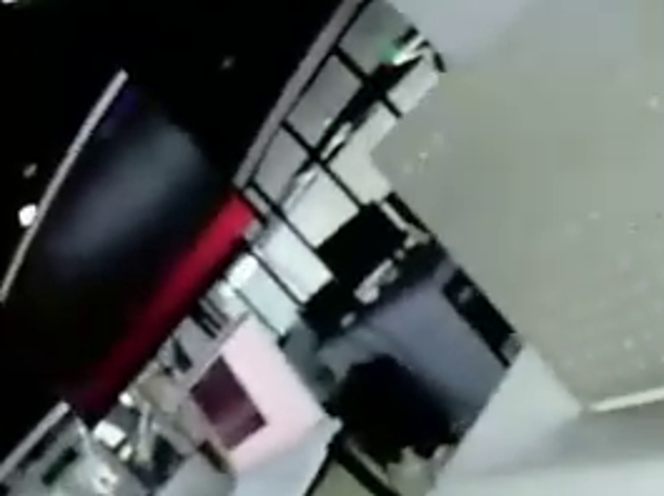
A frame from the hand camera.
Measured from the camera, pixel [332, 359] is 308.3 cm away.
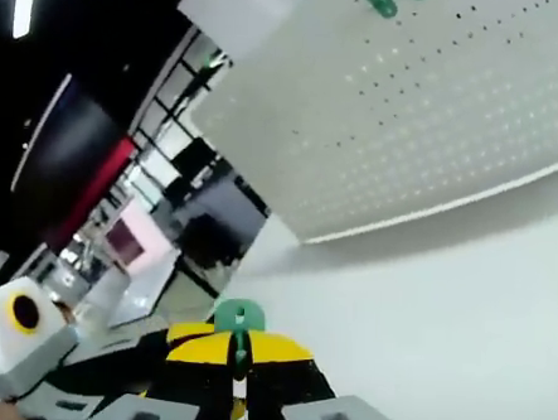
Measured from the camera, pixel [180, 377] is 6.4 cm away.
